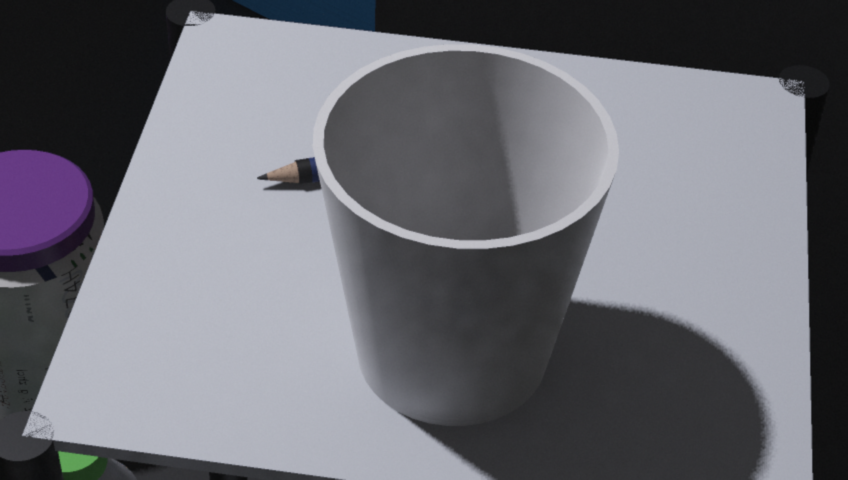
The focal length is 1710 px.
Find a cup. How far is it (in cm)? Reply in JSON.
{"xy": [461, 180], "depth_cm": 53.7}
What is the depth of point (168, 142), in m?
0.610
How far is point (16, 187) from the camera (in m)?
0.825
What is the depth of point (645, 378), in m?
0.539
